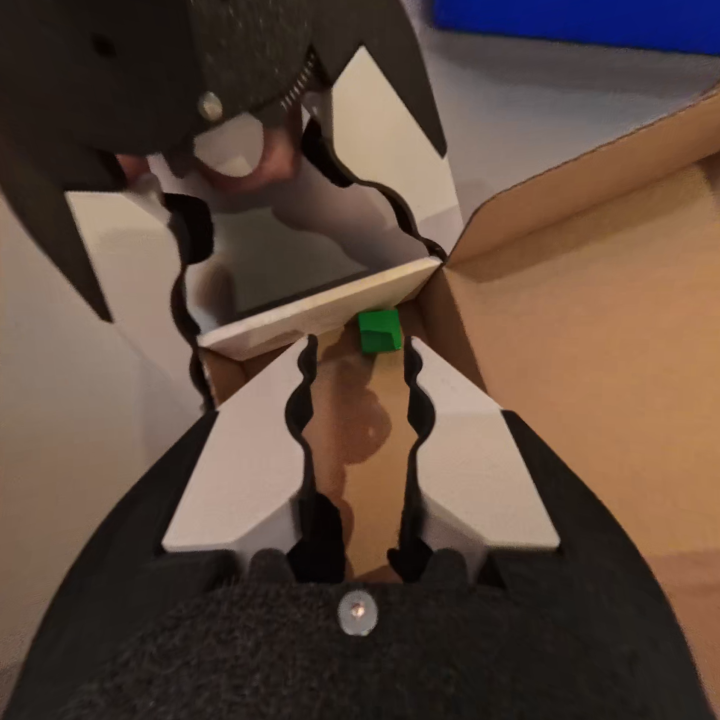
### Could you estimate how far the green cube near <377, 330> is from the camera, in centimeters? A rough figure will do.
17 cm

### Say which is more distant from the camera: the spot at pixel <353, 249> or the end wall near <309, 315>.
The spot at pixel <353, 249>

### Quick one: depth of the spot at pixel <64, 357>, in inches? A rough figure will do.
7 in

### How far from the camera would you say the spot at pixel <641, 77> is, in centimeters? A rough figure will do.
22 cm

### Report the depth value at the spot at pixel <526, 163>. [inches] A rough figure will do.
8 in

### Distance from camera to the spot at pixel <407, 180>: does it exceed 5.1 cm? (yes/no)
Yes

